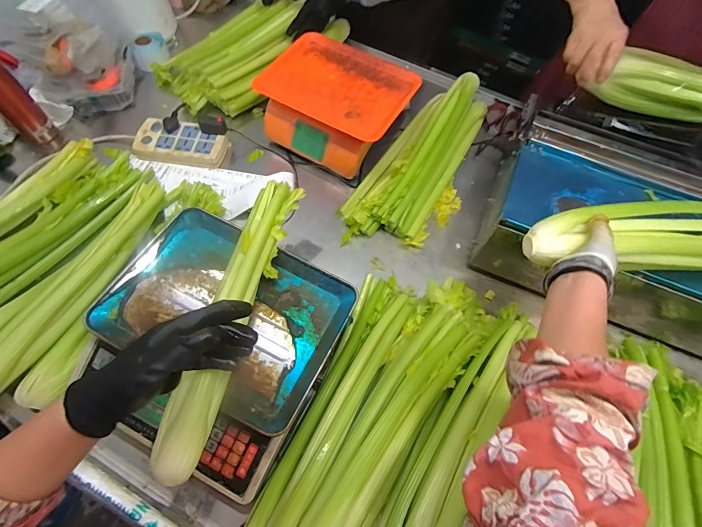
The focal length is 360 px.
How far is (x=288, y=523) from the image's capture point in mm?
419

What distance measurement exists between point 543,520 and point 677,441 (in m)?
0.34

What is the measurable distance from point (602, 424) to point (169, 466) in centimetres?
42.3

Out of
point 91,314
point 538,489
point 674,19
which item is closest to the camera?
point 538,489

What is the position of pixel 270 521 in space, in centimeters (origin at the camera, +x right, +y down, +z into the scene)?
(-9.7, 31.2, 43.9)

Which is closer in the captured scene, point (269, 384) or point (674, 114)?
point (269, 384)

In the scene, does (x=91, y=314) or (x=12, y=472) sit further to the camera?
(x=91, y=314)

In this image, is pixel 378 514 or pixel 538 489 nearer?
pixel 538 489

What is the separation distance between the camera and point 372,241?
74.4 cm

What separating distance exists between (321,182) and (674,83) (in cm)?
62.9

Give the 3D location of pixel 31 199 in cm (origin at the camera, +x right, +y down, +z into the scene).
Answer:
(-58.4, -11.8, 66.6)

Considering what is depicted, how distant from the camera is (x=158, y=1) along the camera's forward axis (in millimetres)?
872

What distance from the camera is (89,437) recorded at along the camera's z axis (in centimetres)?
32.7

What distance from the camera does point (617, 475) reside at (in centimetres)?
26.3

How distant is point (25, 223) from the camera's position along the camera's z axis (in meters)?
0.66

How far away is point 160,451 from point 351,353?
0.28m

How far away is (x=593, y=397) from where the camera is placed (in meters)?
0.30

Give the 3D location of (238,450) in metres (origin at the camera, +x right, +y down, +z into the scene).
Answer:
(-0.151, 0.251, 0.489)

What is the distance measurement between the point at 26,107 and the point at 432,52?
1806 mm

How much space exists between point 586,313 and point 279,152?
67.3 cm

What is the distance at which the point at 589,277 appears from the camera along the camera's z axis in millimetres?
394

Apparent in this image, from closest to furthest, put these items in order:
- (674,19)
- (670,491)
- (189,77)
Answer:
(670,491) < (674,19) < (189,77)

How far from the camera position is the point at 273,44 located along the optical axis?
33.77 inches
